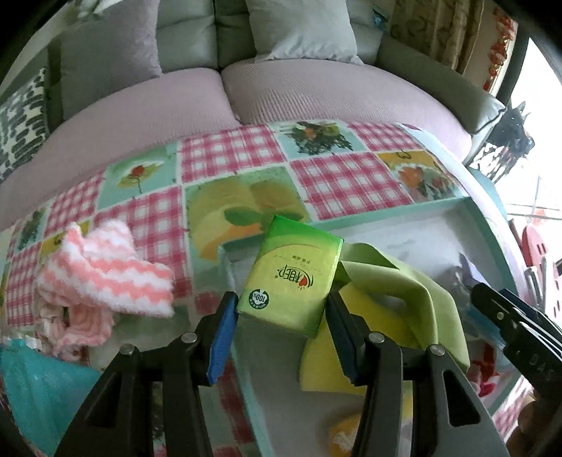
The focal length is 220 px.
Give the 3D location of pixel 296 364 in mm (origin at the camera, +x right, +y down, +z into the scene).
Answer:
(11, 84, 131)

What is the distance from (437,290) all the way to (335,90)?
1.479ft

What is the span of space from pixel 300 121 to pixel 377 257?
9.27 inches

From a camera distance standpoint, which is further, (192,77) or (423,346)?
(192,77)

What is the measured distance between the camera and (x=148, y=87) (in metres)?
0.396

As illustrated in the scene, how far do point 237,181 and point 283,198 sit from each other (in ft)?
0.176

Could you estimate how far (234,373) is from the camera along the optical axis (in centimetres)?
12.9

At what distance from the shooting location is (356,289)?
0.424 feet

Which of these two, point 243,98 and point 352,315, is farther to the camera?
point 243,98

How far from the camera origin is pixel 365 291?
0.128 meters

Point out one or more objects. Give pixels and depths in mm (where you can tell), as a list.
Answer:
- green tissue pack (291, 274): 117 mm
- sofa (281, 94): 355 mm
- teal-rimmed white tray (386, 214): 167 mm
- pink-and-white striped cloth (105, 274): 100 mm
- yellow-green cloth (397, 281): 113 mm
- teal cloth (38, 386)

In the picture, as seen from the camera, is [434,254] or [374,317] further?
[434,254]

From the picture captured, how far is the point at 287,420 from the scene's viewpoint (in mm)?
110

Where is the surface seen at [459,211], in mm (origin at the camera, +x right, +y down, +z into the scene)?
(220, -38, 195)

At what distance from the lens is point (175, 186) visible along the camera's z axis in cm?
20.9

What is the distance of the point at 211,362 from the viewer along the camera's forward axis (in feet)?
0.224

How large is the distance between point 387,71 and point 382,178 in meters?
0.857

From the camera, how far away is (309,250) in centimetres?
12.3
